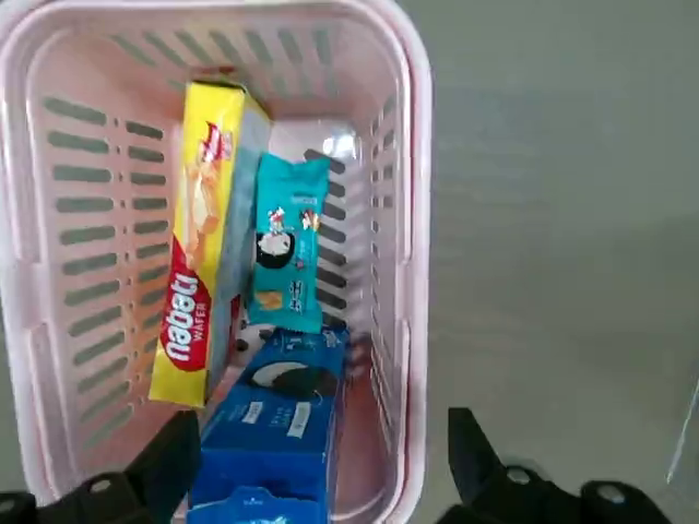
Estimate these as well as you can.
Between the blue cookie pack seen at <268, 439> and the teal packet, the one closer to the gripper's fingertips is the blue cookie pack.
Compared with the yellow-orange pack seen at <226, 126>, the jaws are further to the right in the image.
In image terms, the vertical direction the yellow-orange pack seen at <226, 126> must move to reach the blue cookie pack seen at <268, 439> is down.
